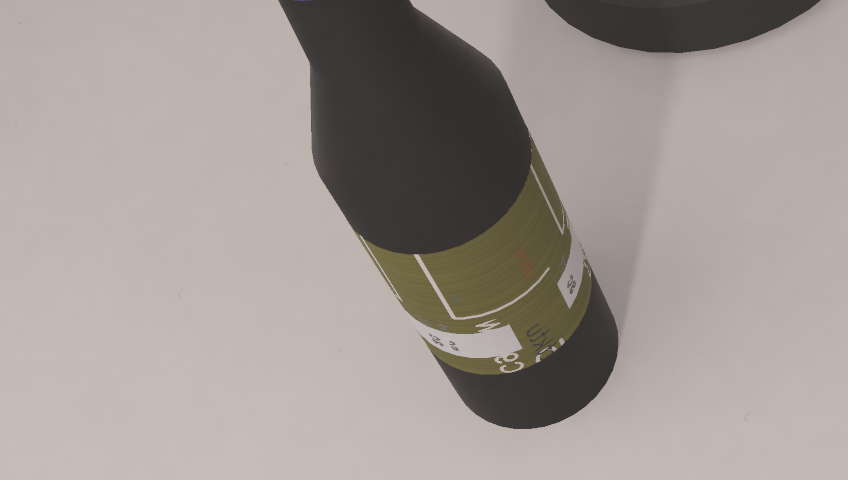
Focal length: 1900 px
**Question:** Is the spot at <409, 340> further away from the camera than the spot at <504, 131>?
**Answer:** Yes

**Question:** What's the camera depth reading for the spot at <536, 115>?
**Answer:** That's 0.706 m.

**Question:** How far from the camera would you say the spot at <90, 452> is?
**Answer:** The camera is 0.688 m from the spot at <90, 452>.

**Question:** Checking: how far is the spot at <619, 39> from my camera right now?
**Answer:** About 0.701 m from the camera.

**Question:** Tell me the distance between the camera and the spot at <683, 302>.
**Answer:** About 0.645 m.

